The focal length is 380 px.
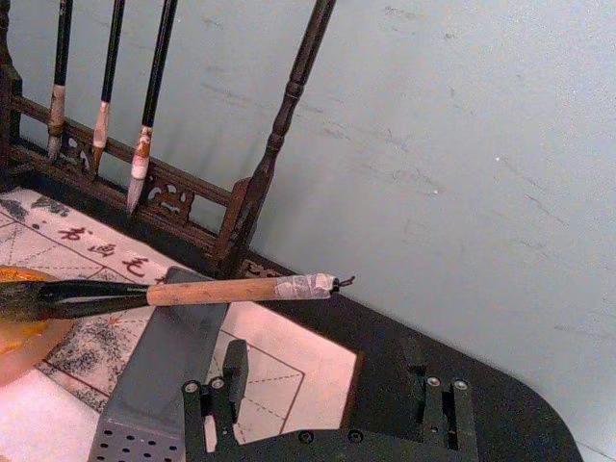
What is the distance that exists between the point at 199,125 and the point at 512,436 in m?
0.444

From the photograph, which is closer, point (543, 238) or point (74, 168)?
point (74, 168)

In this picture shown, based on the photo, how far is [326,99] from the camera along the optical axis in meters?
0.382

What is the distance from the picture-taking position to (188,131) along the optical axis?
1.432 feet

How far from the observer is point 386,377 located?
35.0 centimetres

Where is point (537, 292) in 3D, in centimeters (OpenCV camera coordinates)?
(24.1, 6.3, 39.1)

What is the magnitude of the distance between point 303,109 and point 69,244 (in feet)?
0.858

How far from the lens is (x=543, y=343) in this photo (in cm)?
40.9

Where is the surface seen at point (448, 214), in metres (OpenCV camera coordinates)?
(0.146, -0.018, 0.388)

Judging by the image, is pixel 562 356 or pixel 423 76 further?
pixel 562 356

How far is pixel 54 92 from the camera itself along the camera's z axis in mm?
304

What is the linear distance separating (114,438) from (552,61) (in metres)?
0.409

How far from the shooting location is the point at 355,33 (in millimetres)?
353

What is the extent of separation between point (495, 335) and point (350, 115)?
289 mm

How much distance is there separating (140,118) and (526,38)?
40.5 cm

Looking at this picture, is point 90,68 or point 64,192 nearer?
point 64,192

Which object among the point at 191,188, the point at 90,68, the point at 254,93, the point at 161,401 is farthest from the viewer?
the point at 90,68

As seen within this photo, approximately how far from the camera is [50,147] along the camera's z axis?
0.324 meters

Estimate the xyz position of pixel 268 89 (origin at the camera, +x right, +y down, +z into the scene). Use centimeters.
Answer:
(-3.9, -14.7, 39.4)

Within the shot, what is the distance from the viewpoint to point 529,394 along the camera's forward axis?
401mm

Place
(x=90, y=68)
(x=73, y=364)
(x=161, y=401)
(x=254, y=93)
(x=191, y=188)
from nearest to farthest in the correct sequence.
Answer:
1. (x=161, y=401)
2. (x=73, y=364)
3. (x=191, y=188)
4. (x=254, y=93)
5. (x=90, y=68)

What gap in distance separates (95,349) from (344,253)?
0.263 meters

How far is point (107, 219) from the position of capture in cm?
40.2
